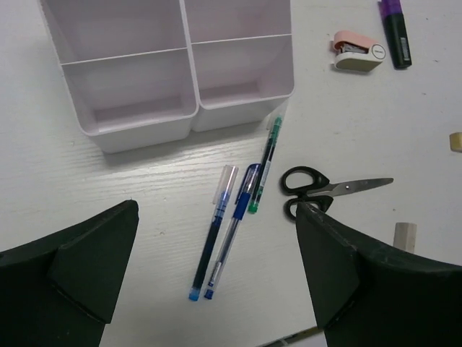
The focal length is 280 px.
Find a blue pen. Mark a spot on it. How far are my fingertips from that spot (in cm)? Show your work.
Where the fingertips would meet: at (215, 208), depth ≈ 14.9 cm
Blue pen: at (249, 181), depth ≈ 30.7 cm
Ahead = object depth - fingertip depth = 30.7 - 14.9 = 15.8 cm
Right of the fingertips ≈ 3.1 cm
Down from the fingertips ≈ -1.2 cm
Total distance = √(ahead² + right² + down²) = √(15.8² + 3.1² + (-1.2)²) = 16.1 cm
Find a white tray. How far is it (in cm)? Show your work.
Location: (156, 70)
Opposite edges: (64, 76), (293, 76)
Apparent span = 293 - 64 = 229 px
Physical span ≈ 19.1 cm
Depth = focal length × physical span / apparent span = 280 × 19.1 / 229 = 23.4 cm
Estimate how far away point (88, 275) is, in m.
0.097
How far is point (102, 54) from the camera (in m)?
0.274
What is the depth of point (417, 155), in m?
0.375
